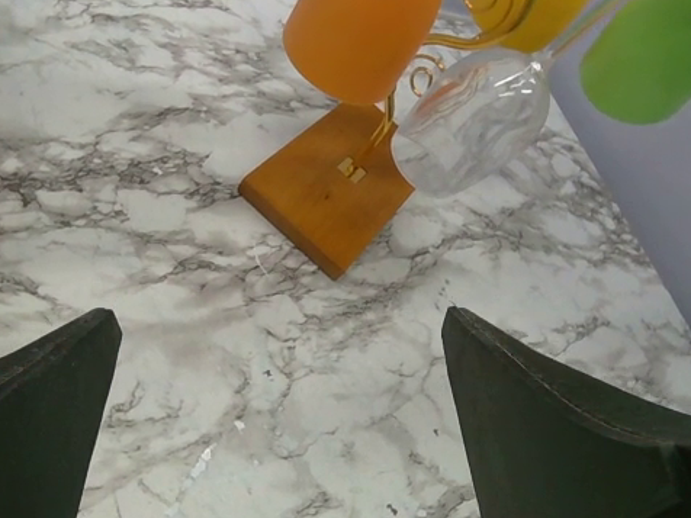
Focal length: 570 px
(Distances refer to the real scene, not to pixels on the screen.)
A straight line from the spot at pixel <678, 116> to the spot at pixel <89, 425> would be 85.2 cm long.
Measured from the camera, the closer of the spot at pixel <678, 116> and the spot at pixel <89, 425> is the spot at pixel <89, 425>.
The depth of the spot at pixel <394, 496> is 43.4 cm.
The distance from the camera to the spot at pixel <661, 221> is 79.9 cm.
